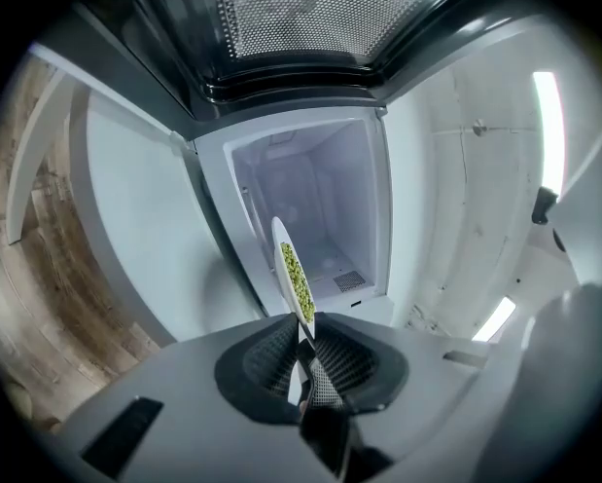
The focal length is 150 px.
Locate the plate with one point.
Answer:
(282, 266)

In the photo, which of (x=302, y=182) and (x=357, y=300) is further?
(x=302, y=182)

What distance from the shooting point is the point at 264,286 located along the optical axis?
212mm

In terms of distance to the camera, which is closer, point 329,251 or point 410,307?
point 329,251

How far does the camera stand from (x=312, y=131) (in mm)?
221

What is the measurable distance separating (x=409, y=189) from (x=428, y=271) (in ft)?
5.271

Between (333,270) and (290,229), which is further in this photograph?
(290,229)

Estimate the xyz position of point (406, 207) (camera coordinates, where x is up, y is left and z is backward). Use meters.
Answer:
(0.414, -1.286, -1.553)

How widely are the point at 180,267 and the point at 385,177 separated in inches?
10.15

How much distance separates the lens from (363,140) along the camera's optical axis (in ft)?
0.547

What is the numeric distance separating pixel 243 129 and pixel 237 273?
0.617ft

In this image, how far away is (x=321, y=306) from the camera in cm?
26.1

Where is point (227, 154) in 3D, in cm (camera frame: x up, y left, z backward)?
(9.9, 8.3, -14.2)

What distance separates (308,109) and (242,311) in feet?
0.861

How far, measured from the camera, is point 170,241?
90mm

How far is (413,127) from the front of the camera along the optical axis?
3.916 ft

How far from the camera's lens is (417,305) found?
241.2 centimetres

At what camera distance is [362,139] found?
16.7 cm
